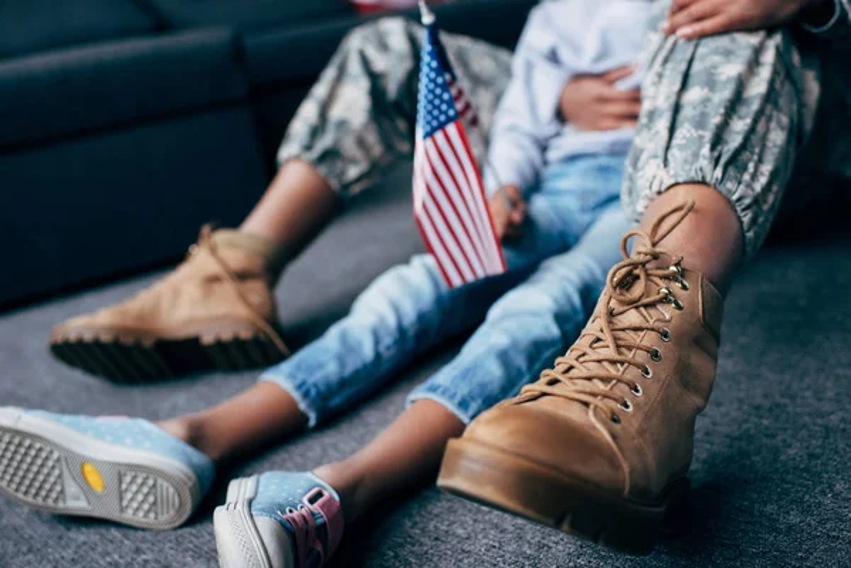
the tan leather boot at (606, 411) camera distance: 80.7 cm.
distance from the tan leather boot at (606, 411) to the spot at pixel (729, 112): 30.9 cm.
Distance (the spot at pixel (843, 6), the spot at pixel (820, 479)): 42.5 cm.
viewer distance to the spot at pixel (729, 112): 94.8 cm.
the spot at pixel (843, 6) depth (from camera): 98.8 cm.
